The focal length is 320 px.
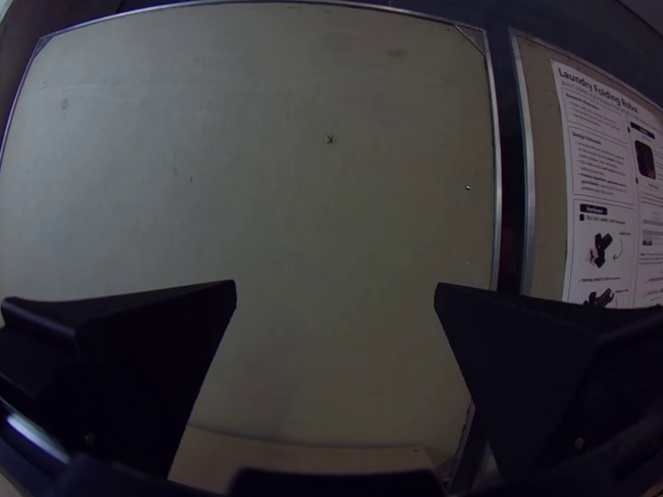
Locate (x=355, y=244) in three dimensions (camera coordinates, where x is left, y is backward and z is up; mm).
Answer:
(-48, -620, 8)

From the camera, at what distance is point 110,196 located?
1.996 ft

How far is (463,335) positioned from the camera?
3.53 inches

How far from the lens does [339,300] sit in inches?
24.38

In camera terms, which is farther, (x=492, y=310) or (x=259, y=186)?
(x=259, y=186)

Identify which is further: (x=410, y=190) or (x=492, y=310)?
(x=410, y=190)

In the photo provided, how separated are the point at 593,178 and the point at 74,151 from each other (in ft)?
4.49

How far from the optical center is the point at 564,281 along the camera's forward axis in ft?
1.98

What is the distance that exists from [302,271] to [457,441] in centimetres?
56.1

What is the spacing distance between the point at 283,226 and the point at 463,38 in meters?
0.66

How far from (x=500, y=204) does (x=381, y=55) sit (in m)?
0.43

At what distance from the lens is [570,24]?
2.350 ft

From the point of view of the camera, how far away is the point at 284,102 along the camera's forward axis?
2.029 ft

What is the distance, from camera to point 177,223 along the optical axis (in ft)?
2.01

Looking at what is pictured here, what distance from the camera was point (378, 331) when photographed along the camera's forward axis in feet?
2.04

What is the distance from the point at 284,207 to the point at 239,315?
0.775 ft

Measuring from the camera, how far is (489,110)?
0.63 meters

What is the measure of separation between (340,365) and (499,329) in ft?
1.94

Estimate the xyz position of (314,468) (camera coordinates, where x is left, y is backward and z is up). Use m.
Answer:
(0.035, -0.519, -0.443)

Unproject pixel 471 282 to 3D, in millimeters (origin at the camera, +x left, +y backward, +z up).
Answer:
(-293, -625, -77)
